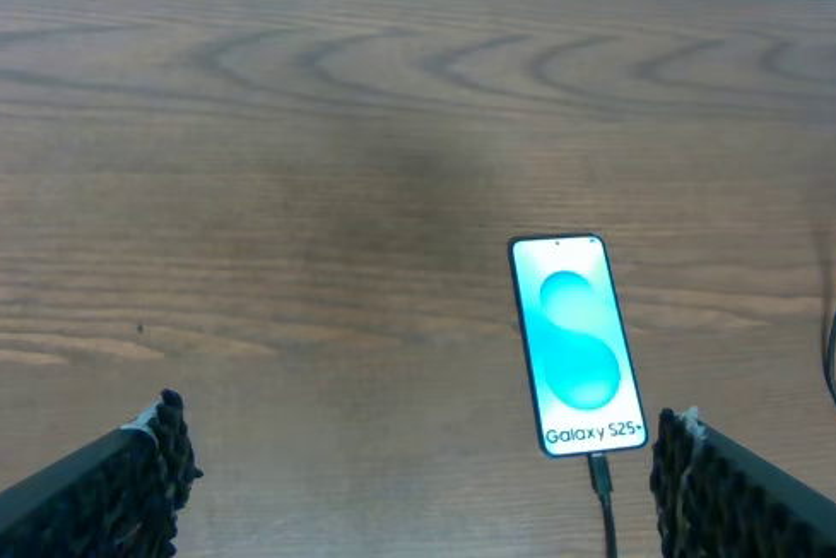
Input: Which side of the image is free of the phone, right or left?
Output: left
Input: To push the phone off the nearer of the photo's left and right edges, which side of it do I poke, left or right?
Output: left
